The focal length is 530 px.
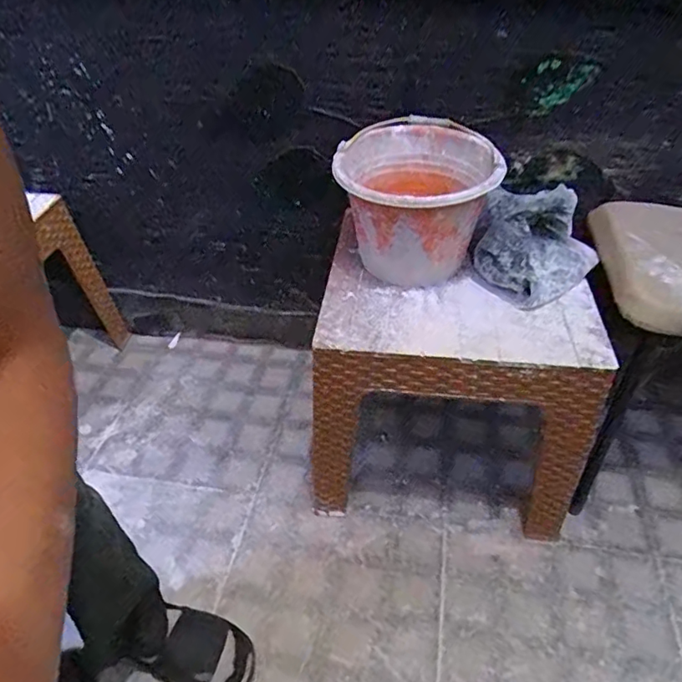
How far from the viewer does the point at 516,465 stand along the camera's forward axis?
114.5cm

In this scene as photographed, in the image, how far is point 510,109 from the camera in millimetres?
1063

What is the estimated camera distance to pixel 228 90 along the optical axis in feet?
3.46

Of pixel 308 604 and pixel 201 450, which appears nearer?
pixel 308 604

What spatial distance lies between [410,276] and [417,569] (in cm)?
55.5

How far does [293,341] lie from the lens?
4.705 ft

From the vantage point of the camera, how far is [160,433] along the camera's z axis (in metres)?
1.26

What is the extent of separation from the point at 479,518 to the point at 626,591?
279mm

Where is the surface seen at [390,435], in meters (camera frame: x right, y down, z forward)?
(0.116, 0.222, 1.236)

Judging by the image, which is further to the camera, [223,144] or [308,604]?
[223,144]

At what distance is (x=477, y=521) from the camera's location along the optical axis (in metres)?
1.07

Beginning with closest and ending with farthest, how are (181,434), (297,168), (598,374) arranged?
(598,374)
(297,168)
(181,434)

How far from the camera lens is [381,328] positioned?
0.84 metres

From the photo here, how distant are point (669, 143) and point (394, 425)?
2.513 ft

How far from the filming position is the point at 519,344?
0.79 m

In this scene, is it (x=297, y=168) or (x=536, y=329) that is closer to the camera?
(x=536, y=329)

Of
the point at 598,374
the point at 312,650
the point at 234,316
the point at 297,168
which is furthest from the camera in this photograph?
the point at 234,316

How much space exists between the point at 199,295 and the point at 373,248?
26.48 inches

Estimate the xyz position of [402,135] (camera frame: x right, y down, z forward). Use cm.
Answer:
(11.0, -36.9, 95.1)

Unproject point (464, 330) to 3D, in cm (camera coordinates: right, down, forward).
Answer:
(19.2, -1.6, 82.5)

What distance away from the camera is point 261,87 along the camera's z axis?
3.370 ft

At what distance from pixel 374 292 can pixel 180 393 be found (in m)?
0.69

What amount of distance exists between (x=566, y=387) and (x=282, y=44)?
758 mm
